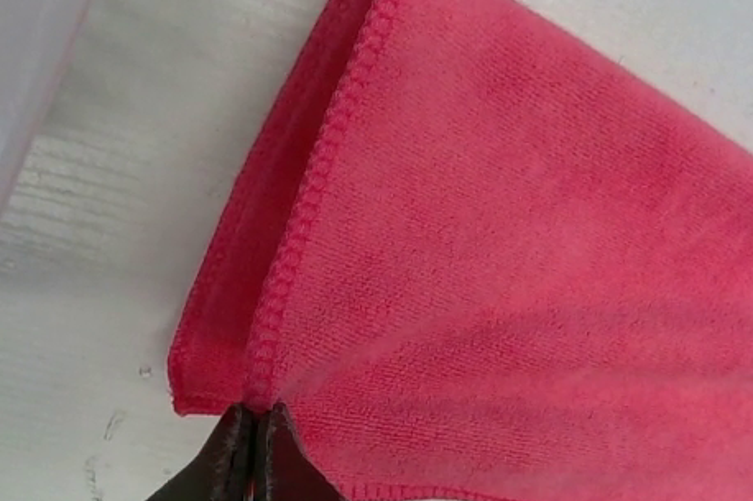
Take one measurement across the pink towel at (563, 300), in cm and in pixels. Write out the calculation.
Physical size: about 13.9 cm
Edge pixels: (466, 500), (664, 96)
Size in the image = sqrt((664 - 466)^2 + (500 - 96)^2) = 450 px
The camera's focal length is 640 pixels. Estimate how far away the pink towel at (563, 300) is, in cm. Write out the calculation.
Depth = focal length * physical size / size in the image = 640 * 13.9 / 450 = 19.8 cm
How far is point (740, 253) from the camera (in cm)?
20.8
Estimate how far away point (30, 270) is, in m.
0.181
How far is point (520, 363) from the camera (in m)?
0.203
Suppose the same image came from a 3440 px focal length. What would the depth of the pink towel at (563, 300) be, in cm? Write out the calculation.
Depth = focal length * physical size / size in the image = 3440 * 13.9 / 450 = 106.3 cm
